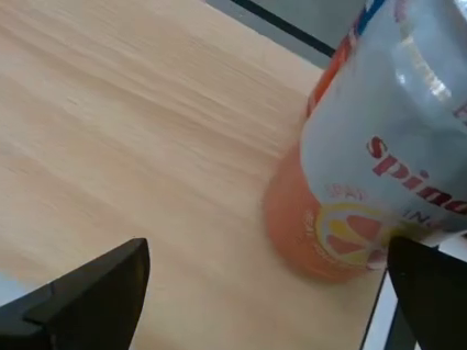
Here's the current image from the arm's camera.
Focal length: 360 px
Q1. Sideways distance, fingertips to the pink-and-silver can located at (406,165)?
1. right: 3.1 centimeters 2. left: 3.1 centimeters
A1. 1

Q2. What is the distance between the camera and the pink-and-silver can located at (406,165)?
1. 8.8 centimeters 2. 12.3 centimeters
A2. 1

